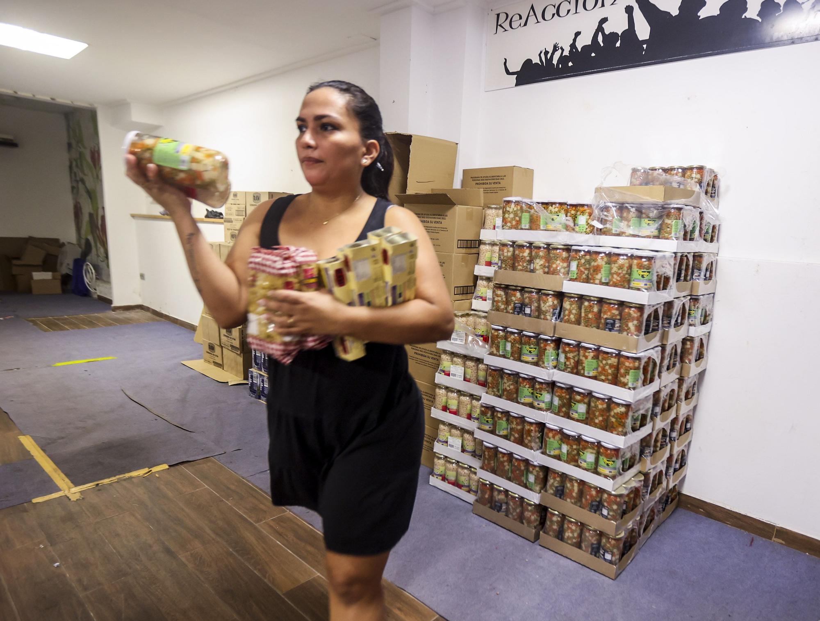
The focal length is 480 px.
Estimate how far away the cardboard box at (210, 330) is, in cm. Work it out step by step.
Opposite edges: (203, 310), (204, 343)
Actual span ~ 29.2 cm
Apparent span = sqrt((204 - 203)**2 + (343 - 310)**2) = 33 px
Depth = focal length * actual span / apparent span = 480 * 29.2 / 33 = 424.7 cm
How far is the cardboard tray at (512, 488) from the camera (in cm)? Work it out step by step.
Opposite edges: (476, 472), (540, 499)
Actual span ~ 31.2 cm
Apparent span = sqrt((540 - 476)**2 + (499 - 472)**2) = 69 px
Depth = focal length * actual span / apparent span = 480 * 31.2 / 69 = 217.0 cm
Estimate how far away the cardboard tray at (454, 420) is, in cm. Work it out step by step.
Opposite edges: (430, 411), (476, 427)
Actual span ~ 24.6 cm
Apparent span = sqrt((476 - 430)**2 + (427 - 411)**2) = 49 px
Depth = focal length * actual span / apparent span = 480 * 24.6 / 49 = 241.0 cm
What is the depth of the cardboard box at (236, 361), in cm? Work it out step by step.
Opposite edges: (222, 347), (246, 379)
Actual span ~ 32.6 cm
Apparent span = sqrt((246 - 222)**2 + (379 - 347)**2) = 40 px
Depth = focal length * actual span / apparent span = 480 * 32.6 / 40 = 391.2 cm
